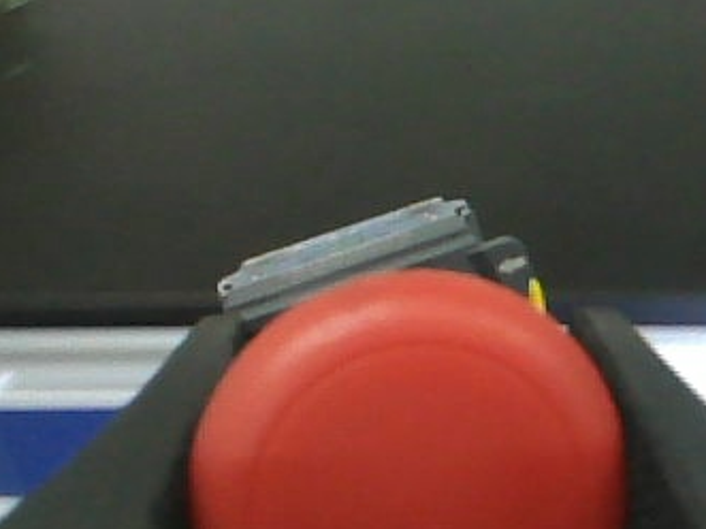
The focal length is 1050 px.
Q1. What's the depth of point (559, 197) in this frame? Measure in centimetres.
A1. approximately 62cm

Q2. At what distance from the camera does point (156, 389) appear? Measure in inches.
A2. approximately 4in

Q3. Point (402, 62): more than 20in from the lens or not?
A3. yes

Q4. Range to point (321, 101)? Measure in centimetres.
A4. approximately 74cm

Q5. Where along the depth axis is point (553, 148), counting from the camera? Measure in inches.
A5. approximately 26in

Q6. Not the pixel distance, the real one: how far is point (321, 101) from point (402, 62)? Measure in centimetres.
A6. approximately 7cm

